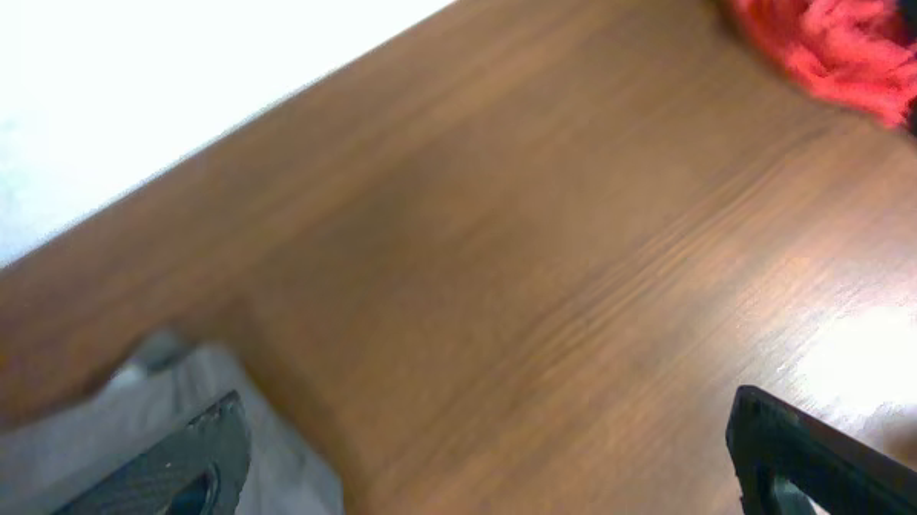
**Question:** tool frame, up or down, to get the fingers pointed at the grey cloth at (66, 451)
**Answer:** down

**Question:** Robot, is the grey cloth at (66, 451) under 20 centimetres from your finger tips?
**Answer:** no

